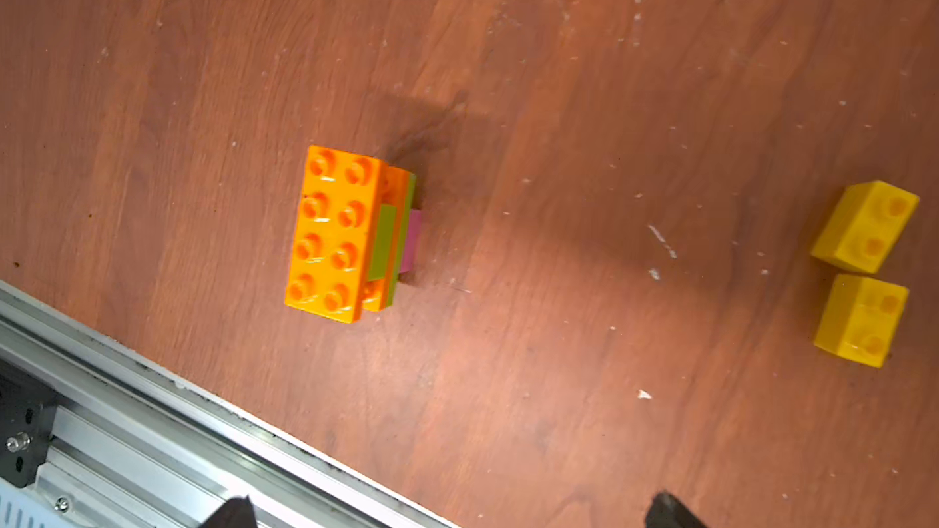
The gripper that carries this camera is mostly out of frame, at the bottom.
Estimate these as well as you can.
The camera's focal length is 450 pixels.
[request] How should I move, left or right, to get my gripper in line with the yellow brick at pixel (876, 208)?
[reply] right
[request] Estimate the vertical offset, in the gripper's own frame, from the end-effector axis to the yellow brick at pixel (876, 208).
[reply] up: 2.9cm
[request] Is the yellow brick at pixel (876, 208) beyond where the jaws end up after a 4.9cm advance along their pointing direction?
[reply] yes
